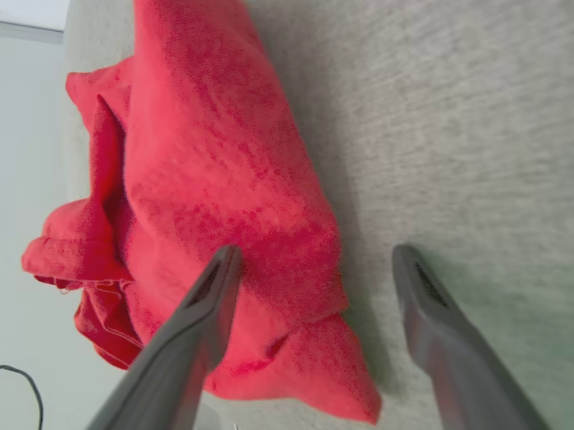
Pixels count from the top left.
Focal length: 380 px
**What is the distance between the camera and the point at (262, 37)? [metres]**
0.137

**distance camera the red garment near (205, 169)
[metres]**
0.115

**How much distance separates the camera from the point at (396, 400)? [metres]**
0.115

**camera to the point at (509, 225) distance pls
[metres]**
0.079

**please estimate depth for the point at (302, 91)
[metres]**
0.123

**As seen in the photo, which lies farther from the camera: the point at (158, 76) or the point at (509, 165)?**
point at (158, 76)

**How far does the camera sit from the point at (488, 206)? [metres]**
0.082

